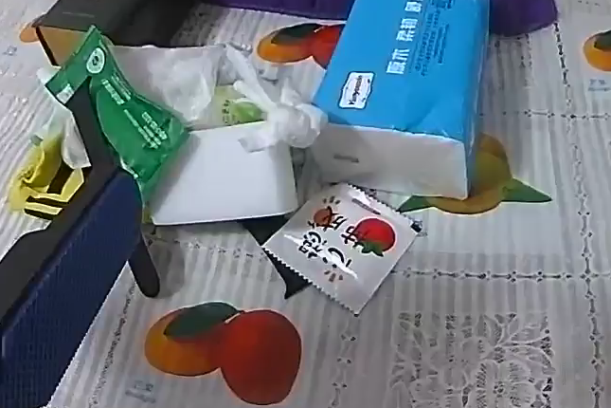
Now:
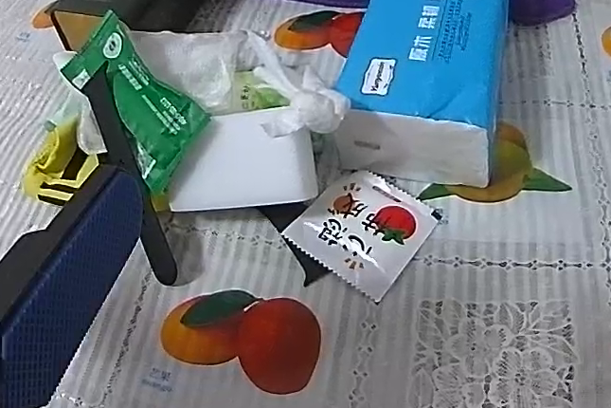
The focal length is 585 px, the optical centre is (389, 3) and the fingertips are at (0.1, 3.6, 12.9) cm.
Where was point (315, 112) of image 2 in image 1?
[291, 127]
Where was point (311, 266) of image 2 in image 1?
[291, 278]
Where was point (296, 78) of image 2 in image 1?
[274, 92]
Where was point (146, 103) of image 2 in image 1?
[128, 118]
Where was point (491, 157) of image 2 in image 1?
[470, 169]
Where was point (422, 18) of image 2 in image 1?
[400, 31]
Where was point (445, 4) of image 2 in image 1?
[424, 16]
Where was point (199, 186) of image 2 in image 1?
[180, 200]
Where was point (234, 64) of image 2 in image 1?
[215, 79]
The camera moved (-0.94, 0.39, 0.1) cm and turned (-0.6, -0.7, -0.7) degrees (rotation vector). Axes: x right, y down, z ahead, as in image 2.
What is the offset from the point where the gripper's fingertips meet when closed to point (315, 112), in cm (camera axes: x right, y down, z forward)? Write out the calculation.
Same point in image 1: (291, 127)
Lens distortion: too large to triangulate
Depth: about 27.8 cm
Right of the camera = (x - centre x) * depth / focal length = (315 - 389) * 27.8 / 585 = -3.5 cm
Down from the camera = (y - centre y) * depth / focal length = (112 - 3) * 27.8 / 585 = 5.2 cm
Offset = (right, down, depth) - fingertips = (-3.5, 5.2, 27.8) - (0.1, 3.6, 12.9) = (-3.6, 1.6, 14.9) cm
Between the fingers? no
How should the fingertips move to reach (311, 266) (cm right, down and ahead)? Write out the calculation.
Same point in image 1: (291, 278)
Lens distortion: too large to triangulate
Depth: about 28.6 cm
Right of the camera: about -4.2 cm
Down from the camera: about 13.9 cm
Offset = (right, down, depth) - fingertips = (-4.2, 13.9, 28.6) - (0.1, 3.6, 12.9) = (-4.3, 10.3, 15.7) cm
Between the fingers? no
